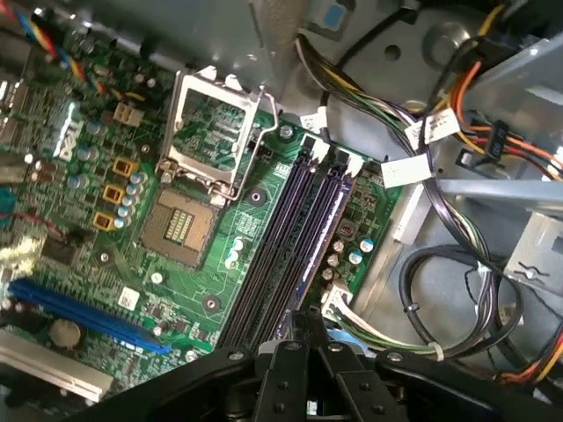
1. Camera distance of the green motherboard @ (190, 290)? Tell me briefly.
Maybe 22.4cm.
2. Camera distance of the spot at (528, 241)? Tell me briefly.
Maybe 16.9cm.
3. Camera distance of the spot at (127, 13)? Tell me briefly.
Maybe 15.7cm.
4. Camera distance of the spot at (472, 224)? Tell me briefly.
Maybe 18.7cm.
